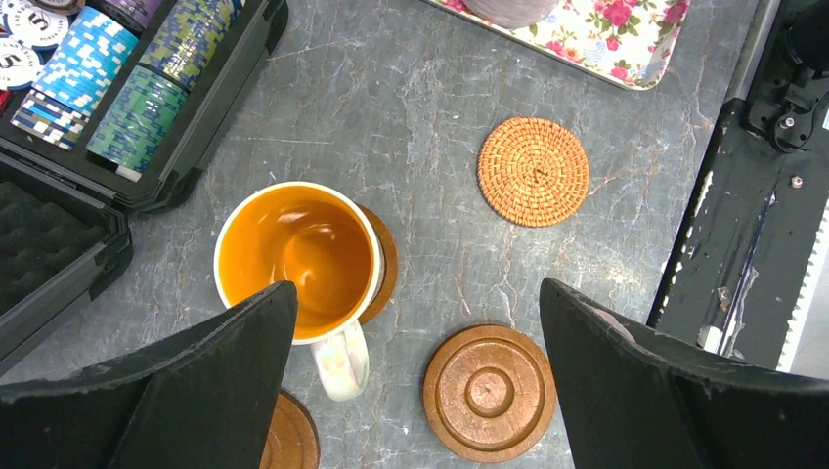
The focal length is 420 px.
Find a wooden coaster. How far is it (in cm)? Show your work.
Pixel: (534, 170)
Opposite edges: (477, 171), (589, 171)
Span in the image = 589 − 477 = 112 px
Actual span ≈ 9.9 cm
Depth = focal length × actual span / span in the image = 420 × 9.9 / 112 = 37.1 cm
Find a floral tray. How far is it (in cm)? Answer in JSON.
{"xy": [611, 36], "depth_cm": 38.8}
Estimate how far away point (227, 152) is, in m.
0.356
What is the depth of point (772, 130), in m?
0.379
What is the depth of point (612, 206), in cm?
37.6
